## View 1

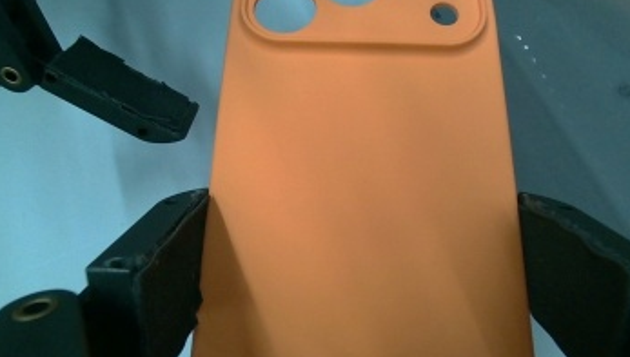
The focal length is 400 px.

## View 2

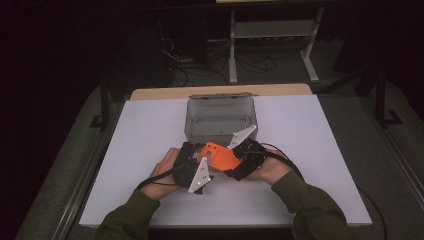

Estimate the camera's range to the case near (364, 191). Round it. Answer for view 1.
8cm
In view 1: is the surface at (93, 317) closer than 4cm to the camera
No
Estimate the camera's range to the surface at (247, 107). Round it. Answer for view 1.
9cm
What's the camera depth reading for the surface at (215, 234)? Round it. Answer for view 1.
8cm
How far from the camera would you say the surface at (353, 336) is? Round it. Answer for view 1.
7cm
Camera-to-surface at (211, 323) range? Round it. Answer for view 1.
8cm
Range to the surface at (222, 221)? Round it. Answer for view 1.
8cm
